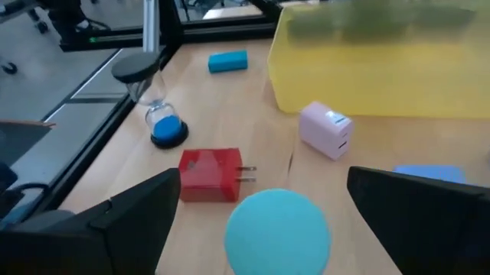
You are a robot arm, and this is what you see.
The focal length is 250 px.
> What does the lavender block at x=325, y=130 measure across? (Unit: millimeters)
51 mm wide.
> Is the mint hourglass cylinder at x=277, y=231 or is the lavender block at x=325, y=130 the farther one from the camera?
The lavender block, by depth.
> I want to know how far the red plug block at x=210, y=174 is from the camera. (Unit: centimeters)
Close to 22.0 cm.
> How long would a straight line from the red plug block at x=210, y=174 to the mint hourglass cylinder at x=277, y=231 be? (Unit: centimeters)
Somewhere around 12.5 cm.
